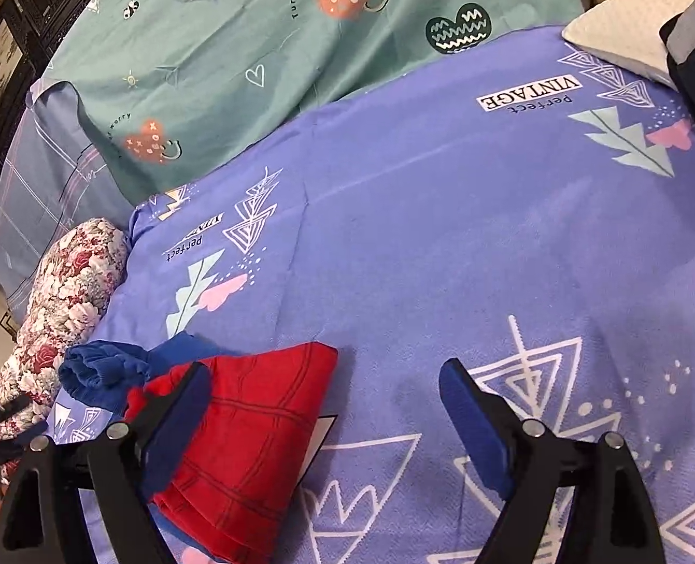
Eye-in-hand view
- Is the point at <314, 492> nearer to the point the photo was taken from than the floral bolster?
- yes
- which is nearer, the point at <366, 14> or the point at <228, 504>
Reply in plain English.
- From the camera's viewpoint, the closer of the point at <366, 14> and the point at <228, 504> is the point at <228, 504>.
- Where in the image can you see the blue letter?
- No blue letter in view, so I can't say.
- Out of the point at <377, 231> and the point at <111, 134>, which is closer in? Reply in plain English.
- Comparing the point at <377, 231> with the point at <111, 134>, the nearer to the camera is the point at <377, 231>.
